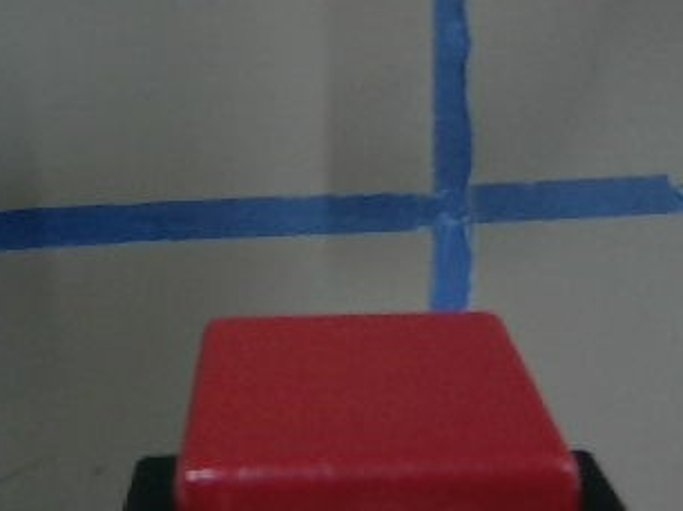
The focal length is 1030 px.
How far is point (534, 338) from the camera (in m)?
0.261
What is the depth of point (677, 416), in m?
0.266
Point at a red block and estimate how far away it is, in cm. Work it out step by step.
Position in the image: (376, 498)
Edge pixels: (177, 493), (576, 493)
Apparent size = 576 − 177 = 399 px
True size ≈ 5.0 cm
Distance from the camera = focal length × true size / apparent size = 1030 × 5.0 / 399 = 12.9 cm
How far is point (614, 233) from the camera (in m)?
0.258
